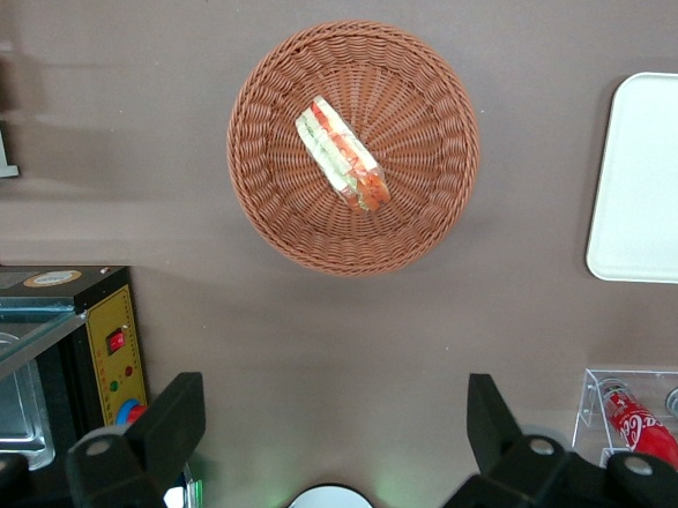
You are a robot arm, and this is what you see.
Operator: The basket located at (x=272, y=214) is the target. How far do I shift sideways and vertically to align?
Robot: left 111 mm; up 14 mm
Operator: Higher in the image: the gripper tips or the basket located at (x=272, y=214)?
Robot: the basket located at (x=272, y=214)
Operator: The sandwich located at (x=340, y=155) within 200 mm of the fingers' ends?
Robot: nope
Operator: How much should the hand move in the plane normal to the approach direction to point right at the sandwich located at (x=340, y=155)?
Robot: left 20 mm; up 85 mm
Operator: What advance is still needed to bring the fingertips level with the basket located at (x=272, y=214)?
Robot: 404 mm
